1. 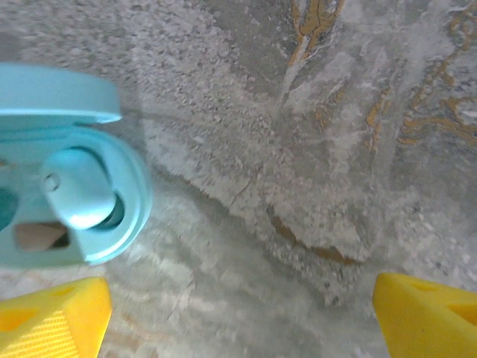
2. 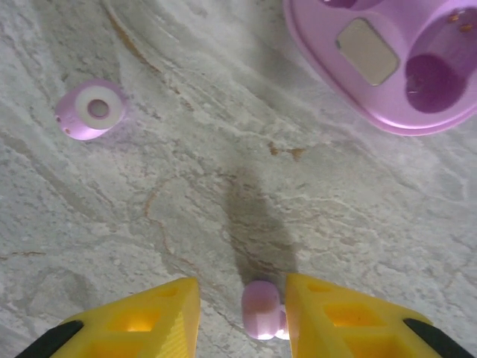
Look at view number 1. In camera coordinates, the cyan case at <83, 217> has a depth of 7.6 centimetres.
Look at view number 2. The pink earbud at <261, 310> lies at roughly 10.0 centimetres from the camera.
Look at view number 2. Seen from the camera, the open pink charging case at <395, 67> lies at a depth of 6.8 centimetres.
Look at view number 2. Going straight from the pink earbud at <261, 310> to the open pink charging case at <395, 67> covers 8.3 centimetres.
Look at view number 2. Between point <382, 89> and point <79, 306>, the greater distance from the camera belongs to point <79, 306>.
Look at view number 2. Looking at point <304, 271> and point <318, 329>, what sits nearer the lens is point <318, 329>.
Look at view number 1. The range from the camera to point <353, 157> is 9.9 centimetres.
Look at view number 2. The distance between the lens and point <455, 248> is 10.1 centimetres.
